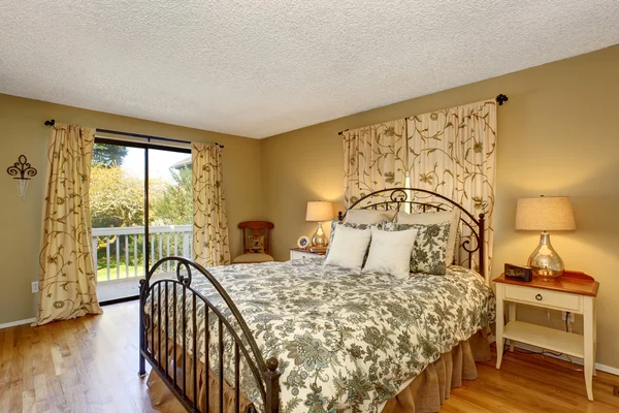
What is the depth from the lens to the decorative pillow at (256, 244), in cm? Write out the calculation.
Opposite edges: (256, 235), (256, 253)
True span across the view ≈ 29.1 cm
Apparent span = 253 - 235 = 18 px
Focal length ≈ 310 px
Depth = focal length * true span / apparent span = 310 * 29.1 / 18 = 501.2 cm
